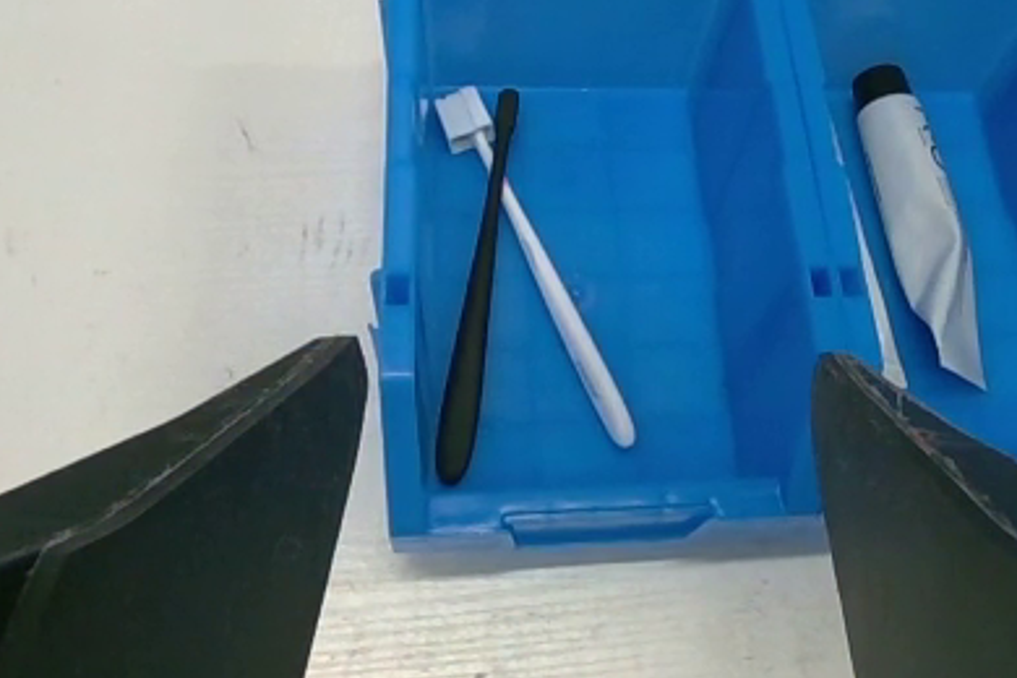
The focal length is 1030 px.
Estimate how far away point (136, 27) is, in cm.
48.8
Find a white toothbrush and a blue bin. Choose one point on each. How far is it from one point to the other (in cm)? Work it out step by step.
White toothbrush: pixel (462, 116), depth ≈ 46.3 cm
Blue bin: pixel (661, 173), depth ≈ 47.8 cm
Difference across the image ≈ 9.3 cm
Depth difference = 47.8 - 46.3 = 1.5 cm
Straight-line distance = √(difference across the image² + depth difference²) = √(9.3² + 1.5²) = 9.4 cm
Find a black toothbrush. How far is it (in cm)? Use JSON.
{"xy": [462, 389], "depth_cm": 40.9}
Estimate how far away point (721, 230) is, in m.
0.446
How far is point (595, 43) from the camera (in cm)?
46.5
